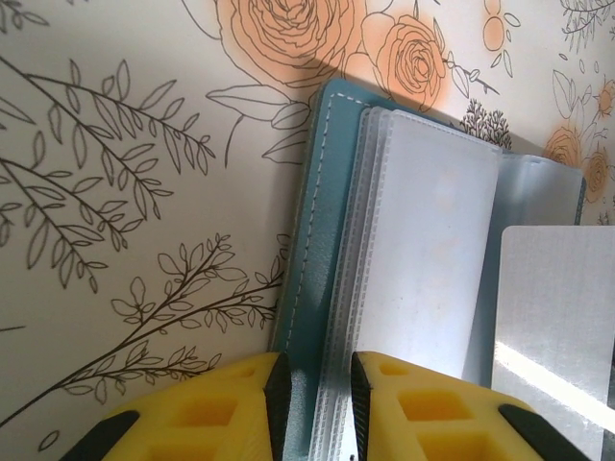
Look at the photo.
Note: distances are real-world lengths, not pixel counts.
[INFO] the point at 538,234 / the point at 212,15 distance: 10.5 centimeters.
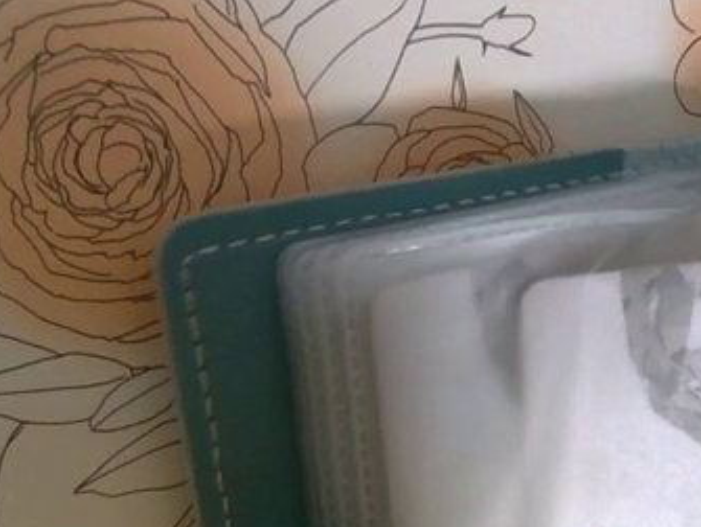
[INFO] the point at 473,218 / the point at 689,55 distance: 4.7 centimeters.
